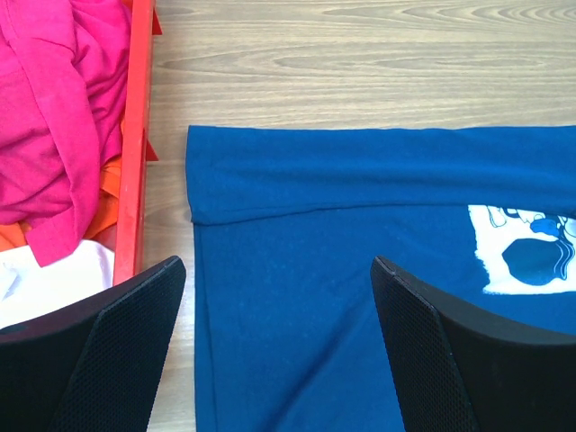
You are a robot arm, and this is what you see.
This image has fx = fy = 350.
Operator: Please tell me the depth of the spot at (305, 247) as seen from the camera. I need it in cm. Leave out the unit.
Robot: 32.6
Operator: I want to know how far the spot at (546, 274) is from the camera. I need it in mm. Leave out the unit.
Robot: 343
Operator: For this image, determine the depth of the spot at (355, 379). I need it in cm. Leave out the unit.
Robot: 30.0
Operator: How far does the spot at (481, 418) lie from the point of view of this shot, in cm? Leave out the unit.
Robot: 6.7
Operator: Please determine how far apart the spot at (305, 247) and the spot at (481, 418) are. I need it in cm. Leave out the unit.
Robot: 26.0
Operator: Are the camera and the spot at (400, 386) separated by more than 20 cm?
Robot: no
